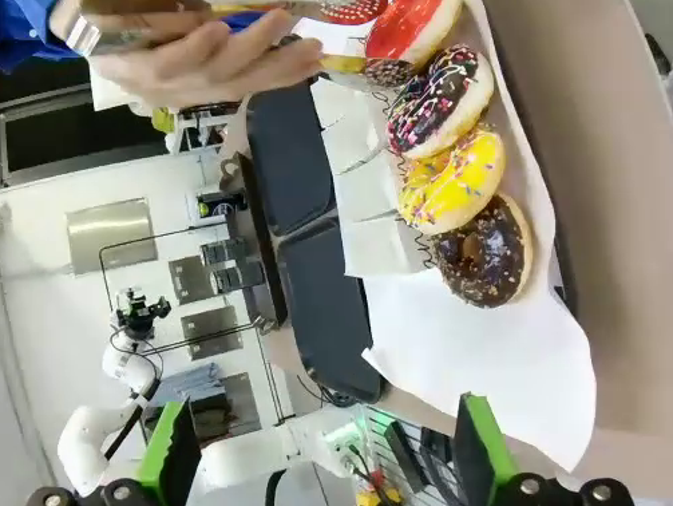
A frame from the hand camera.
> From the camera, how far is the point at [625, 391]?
About 30.7 centimetres.
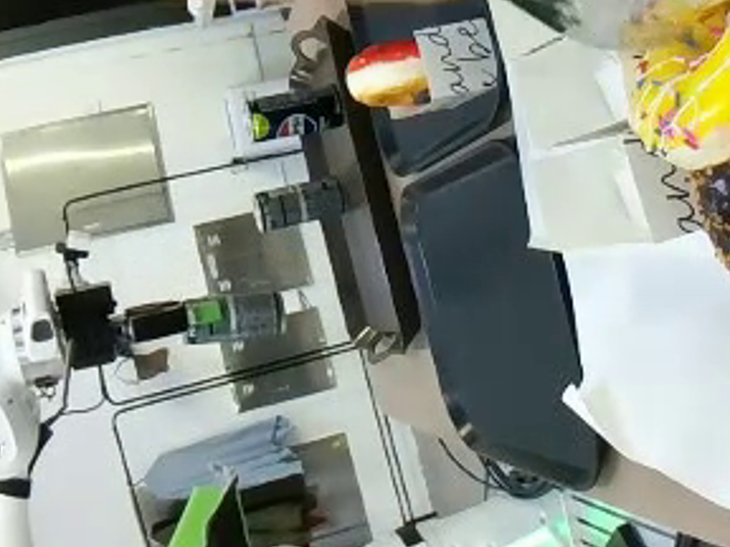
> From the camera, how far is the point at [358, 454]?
About 311.2 centimetres.
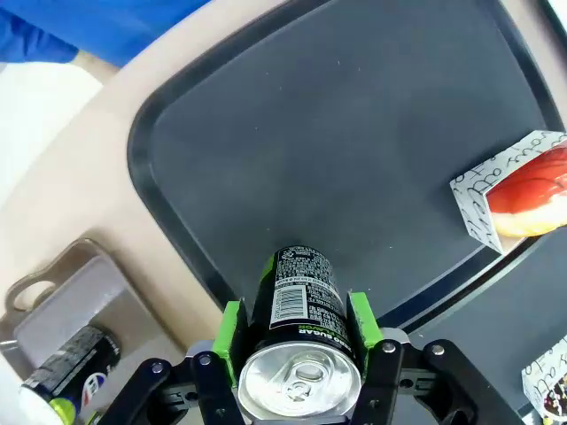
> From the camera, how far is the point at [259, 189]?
About 23.4 centimetres.
